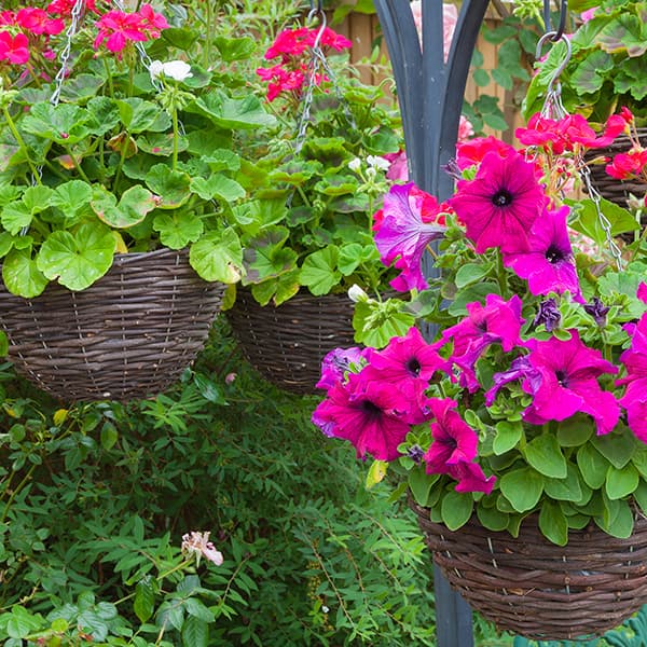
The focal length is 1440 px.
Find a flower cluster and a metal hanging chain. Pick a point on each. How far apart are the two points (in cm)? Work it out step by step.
Flower cluster: at (296, 60), depth ≈ 211.2 cm
Metal hanging chain: at (561, 112), depth ≈ 158.6 cm
Difference across the image ≈ 33.8 cm
Depth difference = 211.2 - 158.6 = 52.6 cm
Distance = sqrt(difference across the image^2 + depth difference^2) = sqrt(33.8^2 + 52.6^2) = 62.5 cm
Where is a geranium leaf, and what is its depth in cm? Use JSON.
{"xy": [234, 111], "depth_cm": 178.8}
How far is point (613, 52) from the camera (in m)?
1.792
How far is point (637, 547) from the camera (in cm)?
148.5
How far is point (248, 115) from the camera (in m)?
1.791
